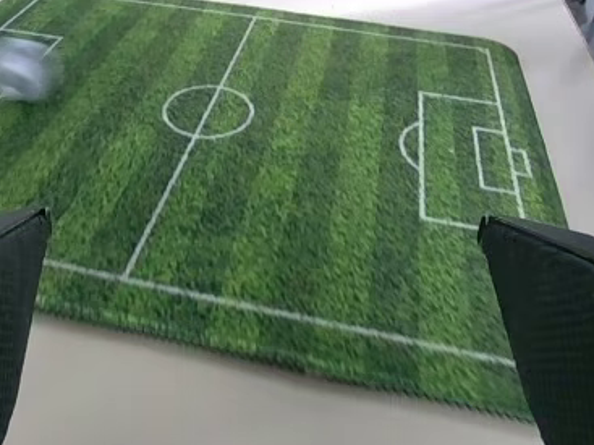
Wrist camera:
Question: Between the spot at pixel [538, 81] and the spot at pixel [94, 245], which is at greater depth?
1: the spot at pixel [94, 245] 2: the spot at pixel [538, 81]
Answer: 2: the spot at pixel [538, 81]

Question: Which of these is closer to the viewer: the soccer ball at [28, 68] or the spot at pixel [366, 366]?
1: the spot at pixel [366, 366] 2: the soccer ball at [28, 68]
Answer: 1: the spot at pixel [366, 366]

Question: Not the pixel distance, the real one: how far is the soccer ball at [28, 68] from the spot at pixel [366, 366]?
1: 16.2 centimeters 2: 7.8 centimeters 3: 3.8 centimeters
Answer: 1: 16.2 centimeters

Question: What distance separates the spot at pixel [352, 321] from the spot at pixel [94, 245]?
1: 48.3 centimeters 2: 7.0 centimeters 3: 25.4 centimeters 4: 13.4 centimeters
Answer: 2: 7.0 centimeters

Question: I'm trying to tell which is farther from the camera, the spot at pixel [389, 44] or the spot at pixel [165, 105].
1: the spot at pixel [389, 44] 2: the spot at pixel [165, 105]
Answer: 1: the spot at pixel [389, 44]

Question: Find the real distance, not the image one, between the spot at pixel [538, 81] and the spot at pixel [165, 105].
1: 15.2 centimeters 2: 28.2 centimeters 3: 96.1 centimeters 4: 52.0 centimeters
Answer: 1: 15.2 centimeters

